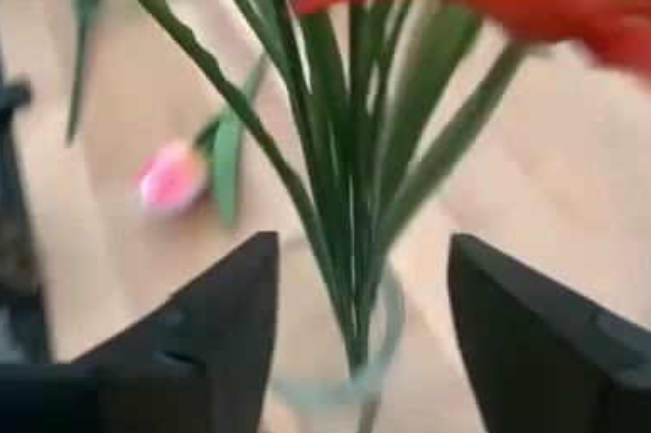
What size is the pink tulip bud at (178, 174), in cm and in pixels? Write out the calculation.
Real size ≈ 4.9 cm
Edges: (142, 211), (201, 152)
Apparent size = sqrt((201 - 142)^2 + (211 - 152)^2) = 83 px
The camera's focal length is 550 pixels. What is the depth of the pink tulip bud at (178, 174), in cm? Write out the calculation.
Depth = focal length * real size / apparent size = 550 * 4.9 / 83 = 32.5 cm
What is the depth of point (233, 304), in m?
0.071
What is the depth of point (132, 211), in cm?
34.4
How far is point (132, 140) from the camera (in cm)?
37.8
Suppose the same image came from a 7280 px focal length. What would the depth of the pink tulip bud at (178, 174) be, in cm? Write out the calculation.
Depth = focal length * real size / apparent size = 7280 * 4.9 / 83 = 429.8 cm
